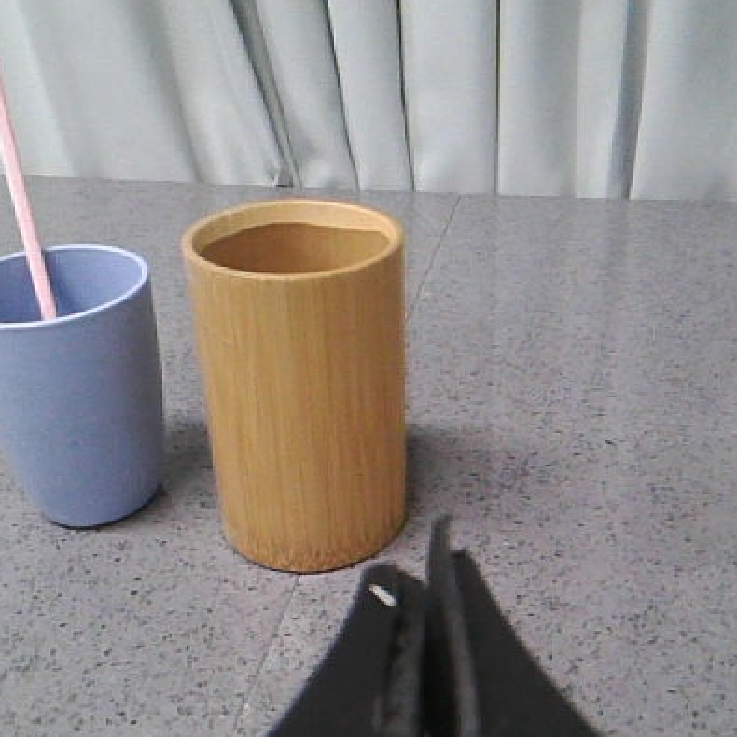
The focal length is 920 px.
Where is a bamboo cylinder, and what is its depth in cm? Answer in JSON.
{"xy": [292, 278], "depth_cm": 30.9}
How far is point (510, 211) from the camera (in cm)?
73.0
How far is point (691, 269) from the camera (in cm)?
62.4
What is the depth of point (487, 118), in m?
0.741
